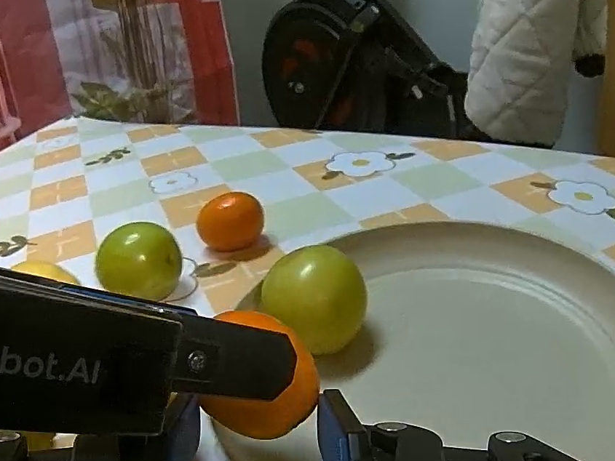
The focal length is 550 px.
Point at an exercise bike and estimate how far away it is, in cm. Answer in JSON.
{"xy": [346, 63], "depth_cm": 119.7}
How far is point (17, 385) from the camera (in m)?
0.072
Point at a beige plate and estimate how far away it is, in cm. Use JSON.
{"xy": [491, 329], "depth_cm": 23.9}
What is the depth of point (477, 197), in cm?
36.2
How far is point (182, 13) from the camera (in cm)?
107.7
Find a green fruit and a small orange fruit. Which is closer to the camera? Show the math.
Green fruit: pixel (139, 257), depth ≈ 28.4 cm
Small orange fruit: pixel (232, 217), depth ≈ 32.6 cm
Comparison: 28.4 < 32.6
Answer: green fruit
